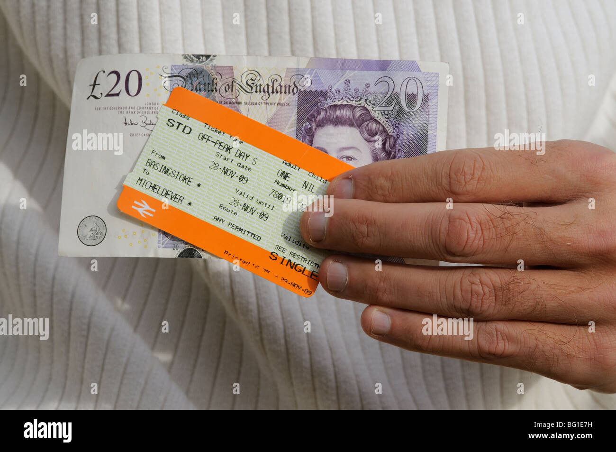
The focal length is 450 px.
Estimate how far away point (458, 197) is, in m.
0.155
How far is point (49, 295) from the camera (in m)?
0.237
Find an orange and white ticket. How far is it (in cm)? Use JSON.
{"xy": [232, 189], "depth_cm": 17.3}
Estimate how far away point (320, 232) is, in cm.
16.1
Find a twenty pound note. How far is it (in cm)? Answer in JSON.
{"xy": [252, 91], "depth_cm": 18.2}
